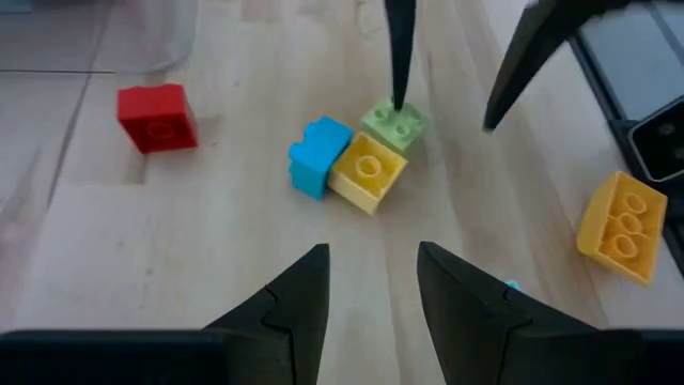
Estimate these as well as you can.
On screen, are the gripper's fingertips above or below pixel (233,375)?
above
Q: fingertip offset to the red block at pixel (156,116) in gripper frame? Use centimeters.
10.6 cm left, 3.4 cm up, 8.1 cm forward
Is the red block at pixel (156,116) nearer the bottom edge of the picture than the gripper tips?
no
